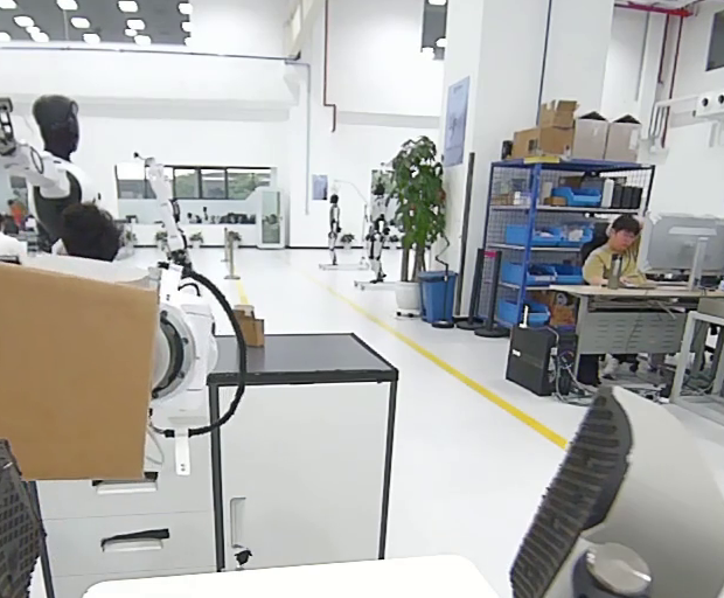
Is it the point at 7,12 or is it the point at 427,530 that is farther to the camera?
the point at 7,12

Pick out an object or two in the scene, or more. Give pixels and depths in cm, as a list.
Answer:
- carton [29, 379]: 19.8 cm

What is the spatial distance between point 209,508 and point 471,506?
1.480 meters

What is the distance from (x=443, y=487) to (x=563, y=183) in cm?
335.6

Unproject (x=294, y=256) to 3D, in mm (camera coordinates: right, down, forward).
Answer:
(-855, -440, 6550)

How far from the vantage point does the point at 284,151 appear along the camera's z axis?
669.5cm

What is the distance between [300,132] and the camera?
6763 millimetres

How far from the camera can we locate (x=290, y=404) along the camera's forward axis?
3.563ft

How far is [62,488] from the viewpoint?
3.289ft

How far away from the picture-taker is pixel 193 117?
6.474 m

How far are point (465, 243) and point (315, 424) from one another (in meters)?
4.121

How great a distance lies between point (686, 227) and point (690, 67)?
12.775 ft

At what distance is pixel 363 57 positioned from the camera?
687.5cm

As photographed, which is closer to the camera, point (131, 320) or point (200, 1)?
point (131, 320)

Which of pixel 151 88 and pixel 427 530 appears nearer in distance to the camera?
pixel 427 530

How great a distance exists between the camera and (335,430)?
1.119 m

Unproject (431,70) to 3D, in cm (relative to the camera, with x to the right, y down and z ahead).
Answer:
(71.1, -255.3, 704.2)

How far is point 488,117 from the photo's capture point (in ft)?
16.262
